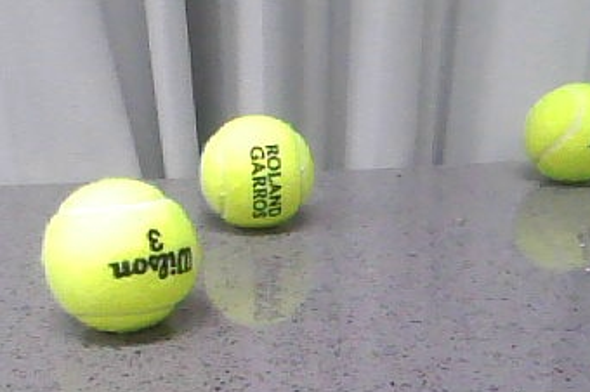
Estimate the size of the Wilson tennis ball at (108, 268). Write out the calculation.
Physical span ≈ 6.4 cm
Edges: (73, 314), (166, 195)
Apparent span = √((166 − 73)² + (314 − 195)²) = 151 px
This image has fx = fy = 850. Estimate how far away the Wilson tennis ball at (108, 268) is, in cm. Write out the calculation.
Depth = focal length × physical span / apparent span = 850 × 6.4 / 151 = 36.0 cm
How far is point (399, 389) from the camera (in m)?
0.324
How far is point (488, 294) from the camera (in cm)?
40.8
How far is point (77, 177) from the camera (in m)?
0.643
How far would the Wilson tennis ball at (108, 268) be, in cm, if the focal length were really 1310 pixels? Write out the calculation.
Depth = focal length × physical span / apparent span = 1310 × 6.4 / 151 = 55.5 cm
